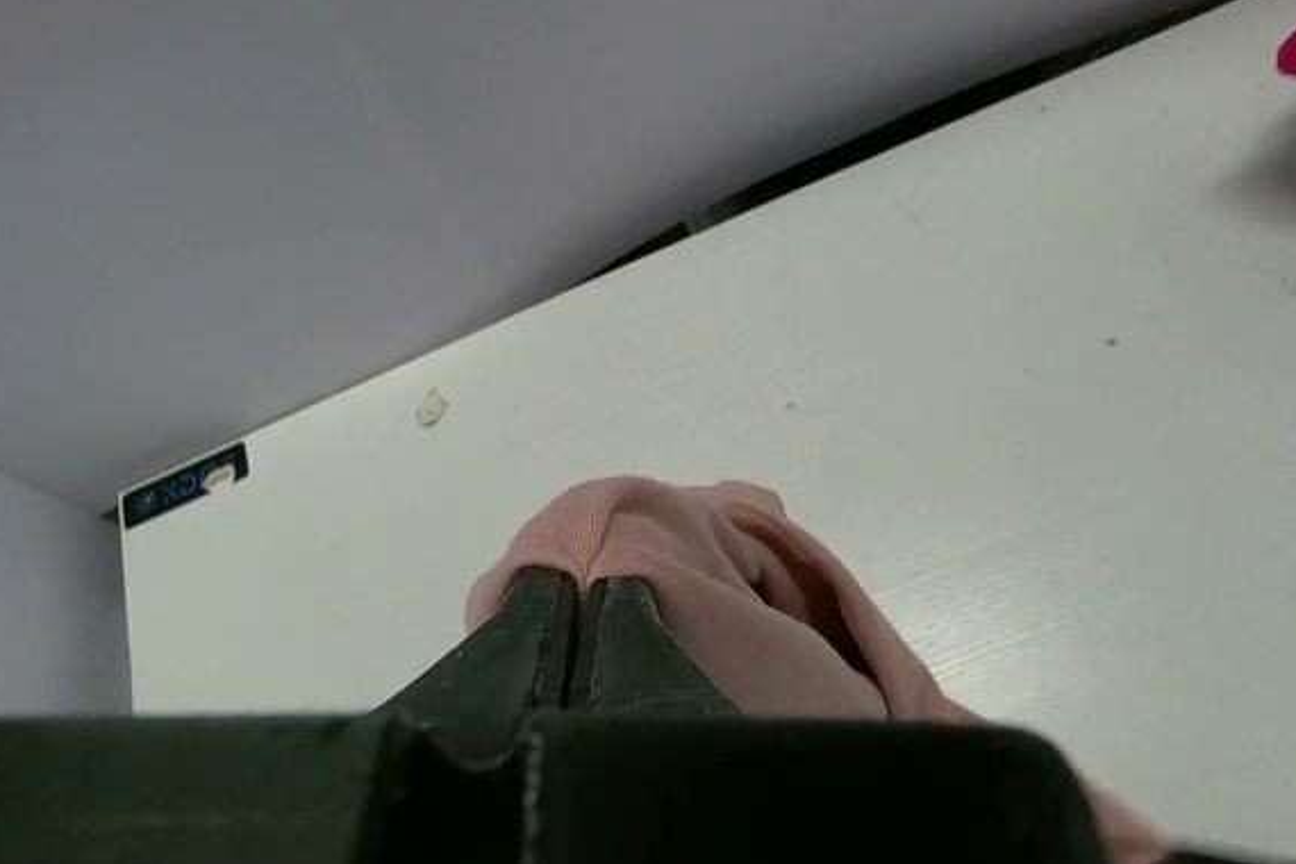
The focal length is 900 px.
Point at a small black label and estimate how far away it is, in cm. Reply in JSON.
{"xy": [164, 494], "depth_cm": 70.4}
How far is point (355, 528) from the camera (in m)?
0.648
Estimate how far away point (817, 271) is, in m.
0.647
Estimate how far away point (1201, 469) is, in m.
0.523
